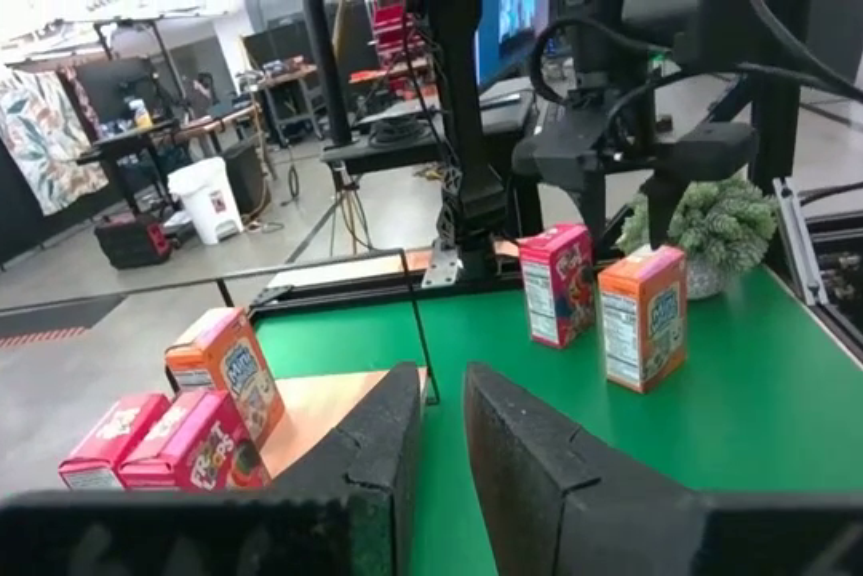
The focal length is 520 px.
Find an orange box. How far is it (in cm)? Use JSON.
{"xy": [643, 288], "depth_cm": 44.8}
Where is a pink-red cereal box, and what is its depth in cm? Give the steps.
Position in the image: (555, 255)
Opposite edges: (553, 226), (561, 347)
Size in pixels = √((561 − 553)² + (347 − 226)²) = 121 px
Real size ≈ 13.6 cm
Distance from the camera = focal length × real size ÷ size in pixels = 520 × 13.6 ÷ 121 = 58.4 cm
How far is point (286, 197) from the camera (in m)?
5.05
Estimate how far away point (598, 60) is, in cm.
38.8
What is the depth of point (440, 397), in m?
0.56
